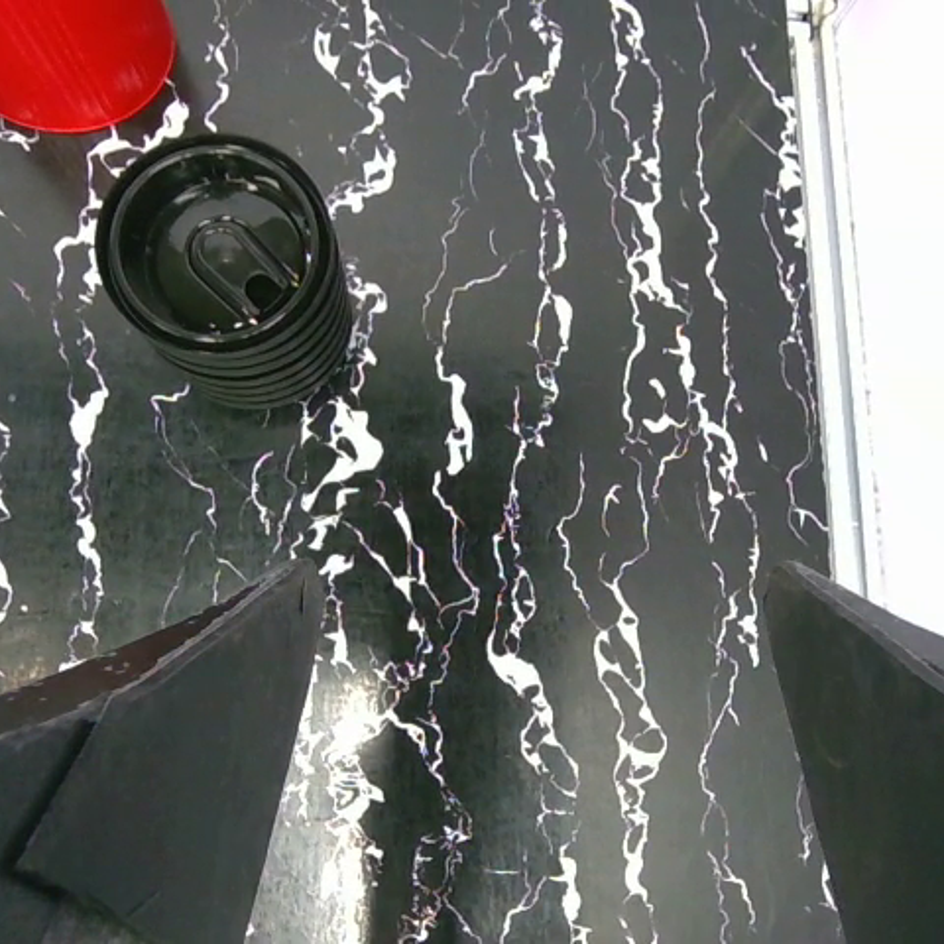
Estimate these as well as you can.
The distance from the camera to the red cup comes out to 34.9 centimetres.
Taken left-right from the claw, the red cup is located 21.8 centimetres left.
